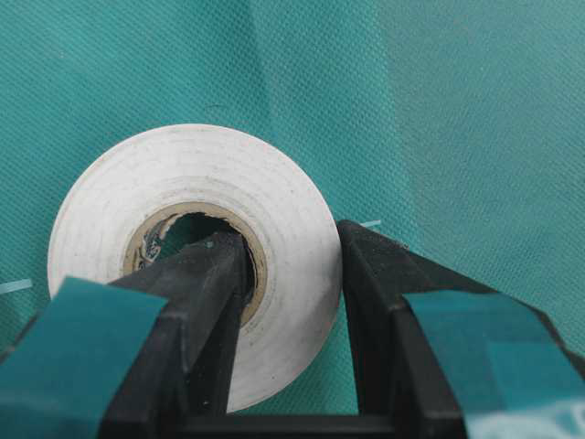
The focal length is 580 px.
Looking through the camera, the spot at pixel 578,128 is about 169 mm away.
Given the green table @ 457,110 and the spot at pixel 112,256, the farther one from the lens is the green table @ 457,110.
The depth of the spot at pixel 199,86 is 160 mm.
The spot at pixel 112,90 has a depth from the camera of 160 mm.
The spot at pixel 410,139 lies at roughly 166 mm from the camera.
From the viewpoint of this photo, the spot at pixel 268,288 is 148 mm away.
